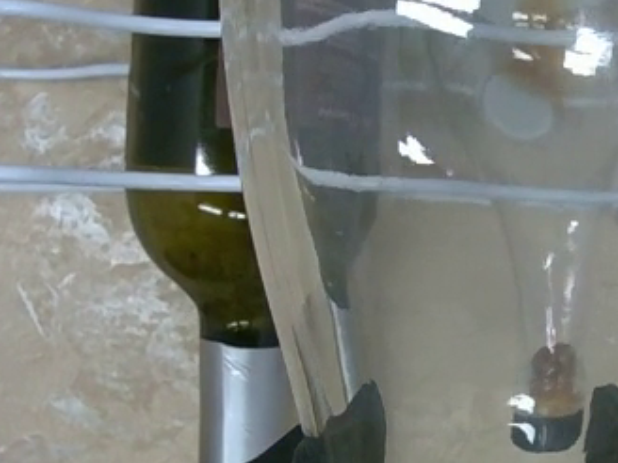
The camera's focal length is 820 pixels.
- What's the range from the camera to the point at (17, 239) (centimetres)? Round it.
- 32 centimetres
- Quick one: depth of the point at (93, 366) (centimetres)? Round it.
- 32 centimetres
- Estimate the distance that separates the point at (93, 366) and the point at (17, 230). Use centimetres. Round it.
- 6 centimetres
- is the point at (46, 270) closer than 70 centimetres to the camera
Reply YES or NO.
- YES
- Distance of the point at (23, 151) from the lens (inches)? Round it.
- 13 inches
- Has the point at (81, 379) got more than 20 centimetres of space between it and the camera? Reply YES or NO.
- YES
